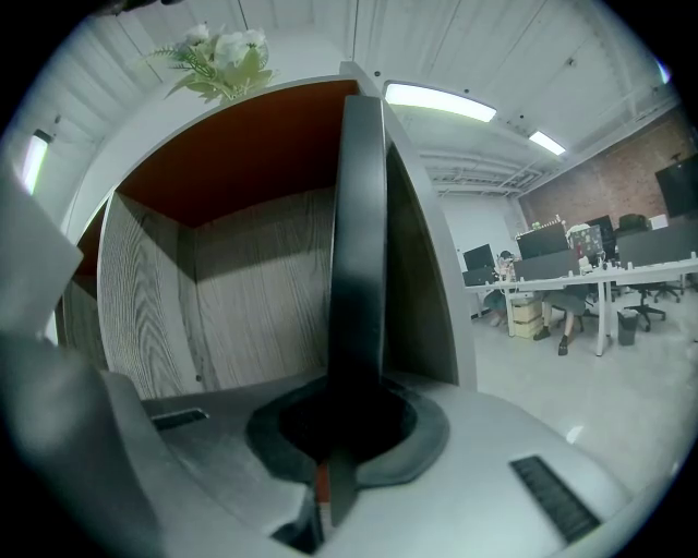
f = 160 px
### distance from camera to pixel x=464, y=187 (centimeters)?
272.2 centimeters

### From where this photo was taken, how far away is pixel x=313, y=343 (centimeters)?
18.4 centimeters

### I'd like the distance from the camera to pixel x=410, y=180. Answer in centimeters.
6.7 centimeters

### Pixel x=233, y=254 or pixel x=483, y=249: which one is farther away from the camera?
pixel x=483, y=249

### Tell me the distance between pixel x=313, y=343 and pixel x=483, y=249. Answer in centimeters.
284.0 centimeters

